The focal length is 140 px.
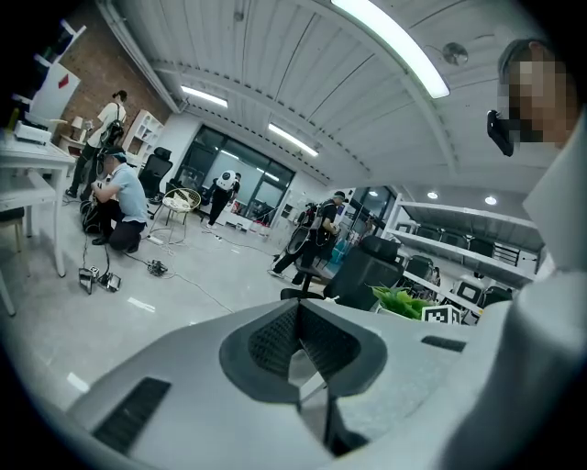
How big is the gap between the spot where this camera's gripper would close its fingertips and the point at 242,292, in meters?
1.550

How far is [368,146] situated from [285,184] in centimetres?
258.9

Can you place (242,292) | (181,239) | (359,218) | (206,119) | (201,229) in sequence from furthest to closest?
(359,218)
(206,119)
(201,229)
(181,239)
(242,292)

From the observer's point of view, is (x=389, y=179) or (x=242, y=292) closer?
(x=242, y=292)

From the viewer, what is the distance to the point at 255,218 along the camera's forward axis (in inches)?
163.73

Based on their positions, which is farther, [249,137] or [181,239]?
[249,137]

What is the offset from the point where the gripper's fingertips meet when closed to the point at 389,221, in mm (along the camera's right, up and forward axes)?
(1242, 200, 1547)

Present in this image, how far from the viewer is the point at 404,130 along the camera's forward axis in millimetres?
1407

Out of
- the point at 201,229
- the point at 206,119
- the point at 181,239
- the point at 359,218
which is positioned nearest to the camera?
the point at 181,239

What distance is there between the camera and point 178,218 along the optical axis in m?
2.291

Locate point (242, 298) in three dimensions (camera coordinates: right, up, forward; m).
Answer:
(-0.558, -0.686, 1.297)

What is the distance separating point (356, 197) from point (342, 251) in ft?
8.463

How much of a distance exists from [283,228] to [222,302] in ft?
10.082

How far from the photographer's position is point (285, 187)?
416.5 centimetres

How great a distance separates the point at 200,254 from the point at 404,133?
11.139 ft

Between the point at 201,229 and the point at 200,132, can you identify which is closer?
the point at 201,229

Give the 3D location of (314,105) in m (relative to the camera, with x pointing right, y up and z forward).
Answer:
(0.289, 2.102, 1.786)

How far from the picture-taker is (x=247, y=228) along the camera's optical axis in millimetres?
3933

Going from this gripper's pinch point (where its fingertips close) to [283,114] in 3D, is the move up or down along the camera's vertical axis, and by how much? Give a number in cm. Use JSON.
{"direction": "up", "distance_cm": 227.9}

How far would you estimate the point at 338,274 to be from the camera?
1155mm

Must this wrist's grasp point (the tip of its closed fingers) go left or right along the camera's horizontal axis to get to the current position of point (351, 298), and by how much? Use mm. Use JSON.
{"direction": "right", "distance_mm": 406}

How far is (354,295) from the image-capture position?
94.0 cm

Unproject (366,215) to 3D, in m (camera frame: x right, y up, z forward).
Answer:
(3.125, 0.777, 5.776)

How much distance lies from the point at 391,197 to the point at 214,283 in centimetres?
785.3

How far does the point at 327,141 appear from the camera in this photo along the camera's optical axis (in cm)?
253.3

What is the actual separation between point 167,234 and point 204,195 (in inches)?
90.39

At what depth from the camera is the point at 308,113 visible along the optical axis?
2.027m
